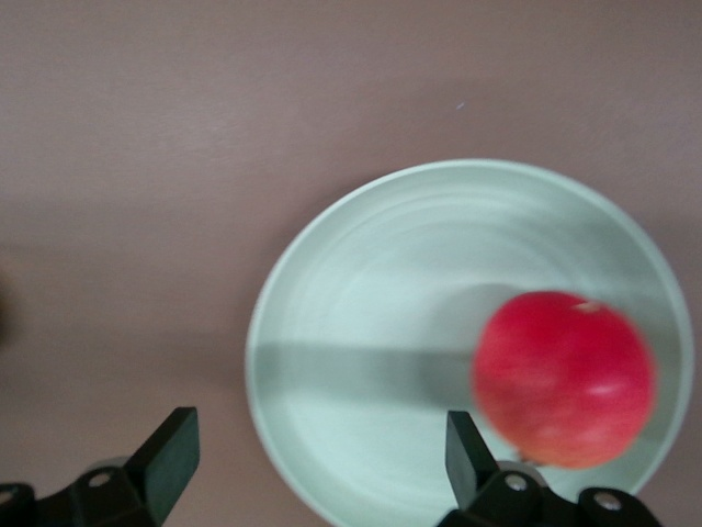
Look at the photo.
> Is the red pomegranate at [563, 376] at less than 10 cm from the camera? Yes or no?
No.
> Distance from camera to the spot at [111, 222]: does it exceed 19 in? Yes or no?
No.
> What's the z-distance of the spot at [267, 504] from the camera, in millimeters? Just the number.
271
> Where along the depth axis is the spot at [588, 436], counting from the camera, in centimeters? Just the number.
16.8
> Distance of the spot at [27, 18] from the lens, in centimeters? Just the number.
22.8
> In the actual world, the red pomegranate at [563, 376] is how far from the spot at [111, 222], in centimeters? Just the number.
24.9
